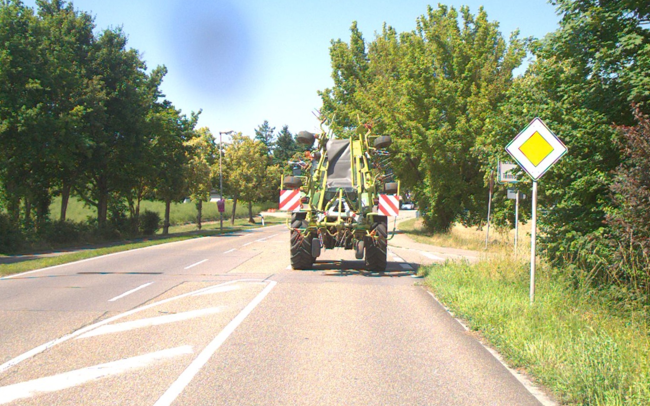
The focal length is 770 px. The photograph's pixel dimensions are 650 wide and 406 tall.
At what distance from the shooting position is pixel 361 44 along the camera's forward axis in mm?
47711

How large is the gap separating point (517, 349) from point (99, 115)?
98.9 feet

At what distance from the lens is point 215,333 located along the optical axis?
9.28m

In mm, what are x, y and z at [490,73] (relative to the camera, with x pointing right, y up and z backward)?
(9581, 7164, -44252)

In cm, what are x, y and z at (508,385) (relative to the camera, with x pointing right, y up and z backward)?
(158, -149, -655)

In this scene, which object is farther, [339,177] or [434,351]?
[339,177]

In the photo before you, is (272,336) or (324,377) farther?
(272,336)

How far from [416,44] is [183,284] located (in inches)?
1293

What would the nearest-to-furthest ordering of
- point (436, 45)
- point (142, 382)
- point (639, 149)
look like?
point (142, 382), point (639, 149), point (436, 45)

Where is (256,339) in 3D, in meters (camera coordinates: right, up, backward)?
(-0.78, -1.48, -8.81)

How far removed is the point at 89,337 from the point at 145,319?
143cm

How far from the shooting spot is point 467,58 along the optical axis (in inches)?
1710

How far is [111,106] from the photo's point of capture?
3706 cm

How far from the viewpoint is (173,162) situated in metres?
46.1

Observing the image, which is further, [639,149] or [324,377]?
[639,149]

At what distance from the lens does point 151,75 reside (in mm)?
46087

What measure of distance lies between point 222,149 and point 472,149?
3535 cm

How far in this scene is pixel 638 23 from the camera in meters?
11.5

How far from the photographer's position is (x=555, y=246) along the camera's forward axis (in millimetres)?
14135

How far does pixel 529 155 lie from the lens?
10.2 meters

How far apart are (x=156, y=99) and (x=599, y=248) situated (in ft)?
125

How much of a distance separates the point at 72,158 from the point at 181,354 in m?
29.2

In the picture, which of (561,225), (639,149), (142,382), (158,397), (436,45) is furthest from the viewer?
(436,45)
